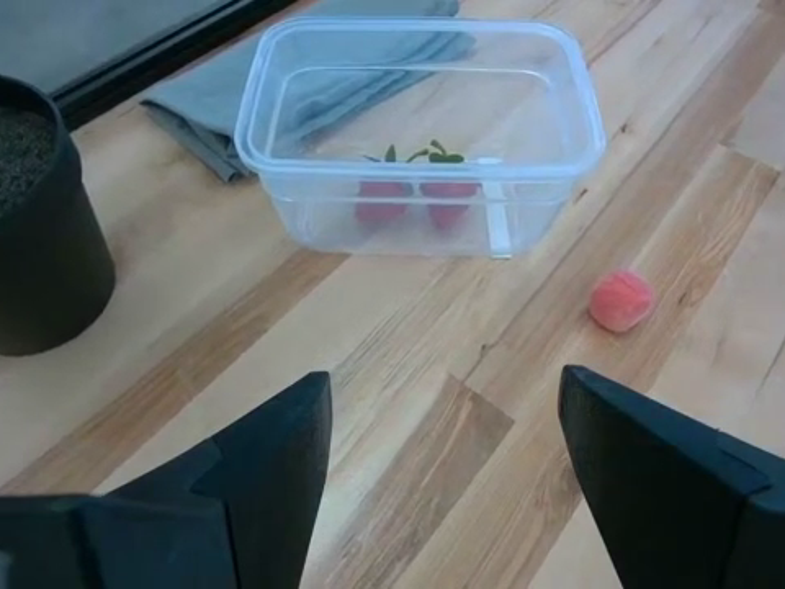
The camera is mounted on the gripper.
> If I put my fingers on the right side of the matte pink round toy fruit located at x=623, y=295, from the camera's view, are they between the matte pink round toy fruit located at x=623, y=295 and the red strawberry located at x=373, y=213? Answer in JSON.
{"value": "no"}
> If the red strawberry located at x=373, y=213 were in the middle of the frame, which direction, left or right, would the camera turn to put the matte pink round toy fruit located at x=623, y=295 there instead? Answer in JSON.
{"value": "right"}
